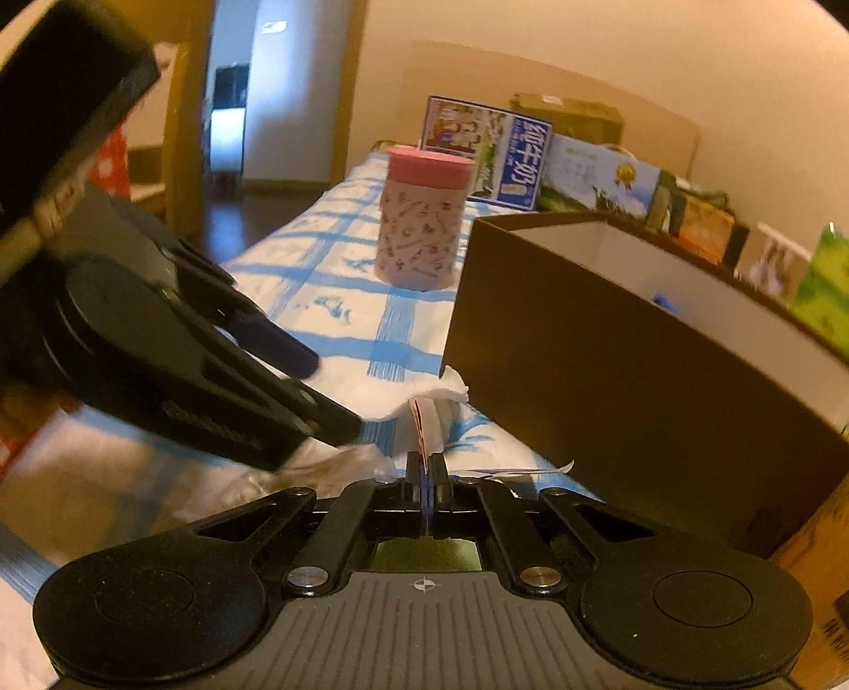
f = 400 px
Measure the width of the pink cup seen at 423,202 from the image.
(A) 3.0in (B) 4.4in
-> (A) 3.0in
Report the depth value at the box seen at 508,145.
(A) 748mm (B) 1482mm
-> (A) 748mm
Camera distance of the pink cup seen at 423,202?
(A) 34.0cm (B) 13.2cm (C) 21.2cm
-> (A) 34.0cm
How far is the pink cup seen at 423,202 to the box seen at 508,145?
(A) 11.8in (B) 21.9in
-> (B) 21.9in
